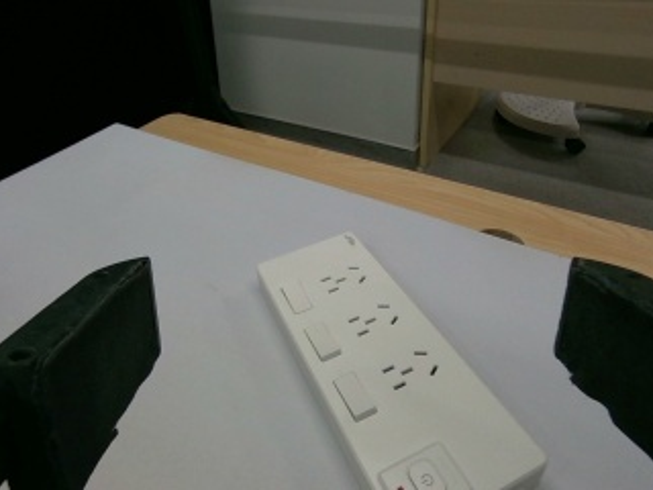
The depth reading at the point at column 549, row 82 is 4.2 feet.
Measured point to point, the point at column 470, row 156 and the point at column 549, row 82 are 1.4 feet apart.
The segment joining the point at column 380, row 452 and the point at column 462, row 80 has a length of 4.5 feet.
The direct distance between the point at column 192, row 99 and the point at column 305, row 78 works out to 1.6 feet.
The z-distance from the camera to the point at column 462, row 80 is 4.6 feet.
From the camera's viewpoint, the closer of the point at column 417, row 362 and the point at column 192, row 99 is the point at column 417, row 362.
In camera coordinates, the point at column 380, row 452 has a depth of 0.8 feet.
